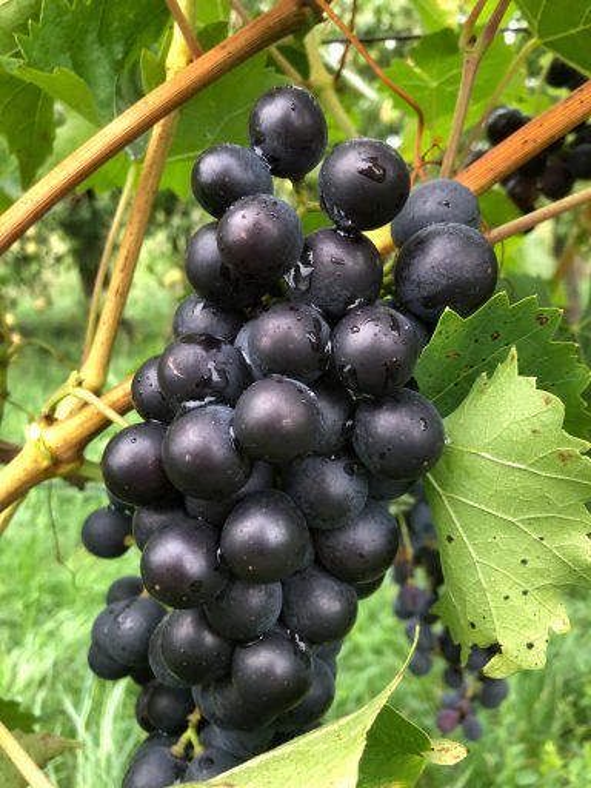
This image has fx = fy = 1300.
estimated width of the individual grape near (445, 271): 0.018 metres
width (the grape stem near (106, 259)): 0.002 metres
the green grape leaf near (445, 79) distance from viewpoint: 0.384 metres
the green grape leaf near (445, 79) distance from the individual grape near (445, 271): 0.151 metres
